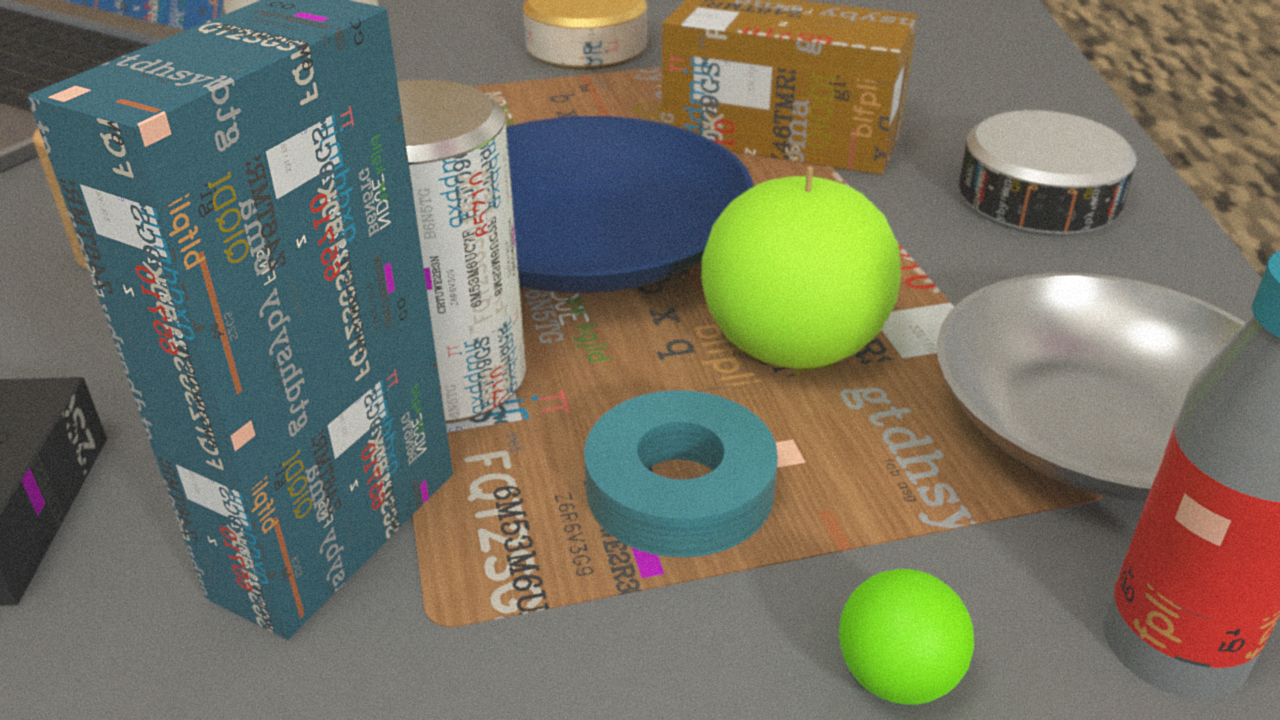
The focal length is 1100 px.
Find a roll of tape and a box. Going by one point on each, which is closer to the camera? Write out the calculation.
Roll of tape: pixel (675, 504), depth ≈ 38.0 cm
Box: pixel (263, 289), depth ≈ 30.1 cm
Depths: 30.1 < 38.0
Answer: box
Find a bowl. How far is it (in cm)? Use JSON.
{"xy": [1080, 372], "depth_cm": 46.4}
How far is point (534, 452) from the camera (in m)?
0.431
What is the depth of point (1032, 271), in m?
0.538
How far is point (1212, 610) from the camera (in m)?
0.317
